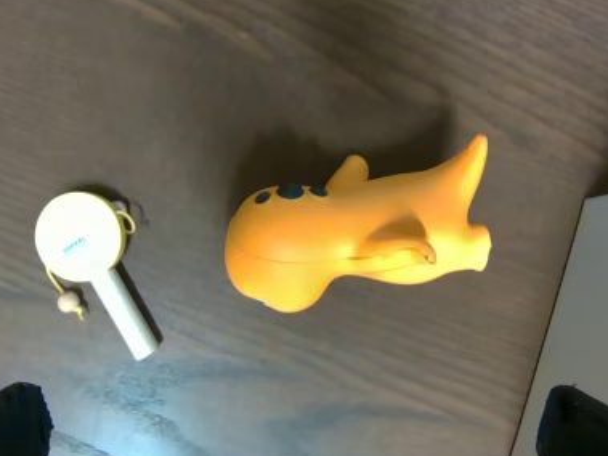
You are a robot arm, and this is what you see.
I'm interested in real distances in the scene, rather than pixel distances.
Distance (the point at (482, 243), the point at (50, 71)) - 267 millimetres
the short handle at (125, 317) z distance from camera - 290 millimetres
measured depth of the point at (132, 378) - 298 millimetres
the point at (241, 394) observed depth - 306 millimetres
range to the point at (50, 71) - 306 millimetres
